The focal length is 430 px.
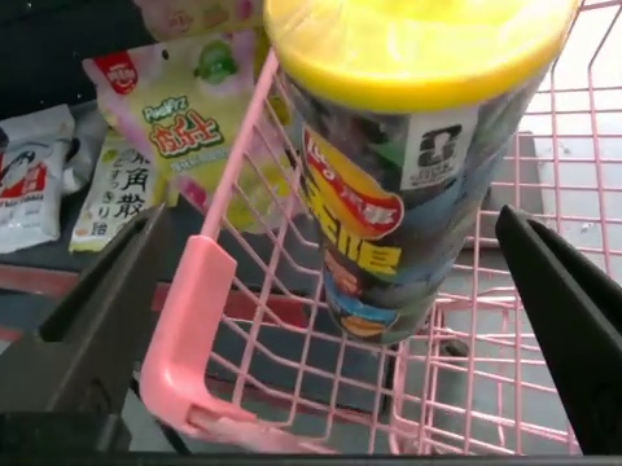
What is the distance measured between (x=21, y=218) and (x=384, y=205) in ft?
2.010

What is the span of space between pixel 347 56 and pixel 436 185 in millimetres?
41

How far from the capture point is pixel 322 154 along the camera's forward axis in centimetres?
11.5

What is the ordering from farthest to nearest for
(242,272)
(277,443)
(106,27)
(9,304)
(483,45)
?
(9,304) > (106,27) > (242,272) > (277,443) > (483,45)

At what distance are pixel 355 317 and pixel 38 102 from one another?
74.6 centimetres

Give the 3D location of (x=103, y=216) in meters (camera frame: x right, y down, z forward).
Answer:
(-0.256, -0.020, 0.515)

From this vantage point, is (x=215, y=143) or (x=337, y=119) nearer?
(x=337, y=119)

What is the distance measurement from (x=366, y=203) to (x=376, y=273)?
0.046 metres

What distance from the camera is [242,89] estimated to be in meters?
0.320

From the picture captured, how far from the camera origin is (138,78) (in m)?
0.362

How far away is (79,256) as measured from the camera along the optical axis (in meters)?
0.527

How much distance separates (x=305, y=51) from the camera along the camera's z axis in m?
0.087

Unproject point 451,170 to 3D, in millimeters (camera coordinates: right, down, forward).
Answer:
(34, -15, 105)

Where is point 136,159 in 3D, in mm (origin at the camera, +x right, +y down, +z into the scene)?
(-224, -94, 538)

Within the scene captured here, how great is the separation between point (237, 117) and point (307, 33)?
0.260 meters

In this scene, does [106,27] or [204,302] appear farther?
[106,27]

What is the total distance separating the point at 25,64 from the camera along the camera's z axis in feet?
2.081

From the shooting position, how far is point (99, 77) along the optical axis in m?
0.371

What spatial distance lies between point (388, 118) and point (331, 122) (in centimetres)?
1.4

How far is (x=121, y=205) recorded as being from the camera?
1.688ft

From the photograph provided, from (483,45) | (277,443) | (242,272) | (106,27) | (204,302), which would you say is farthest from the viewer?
(106,27)

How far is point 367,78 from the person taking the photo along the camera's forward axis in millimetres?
82

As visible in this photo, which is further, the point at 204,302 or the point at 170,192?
the point at 170,192
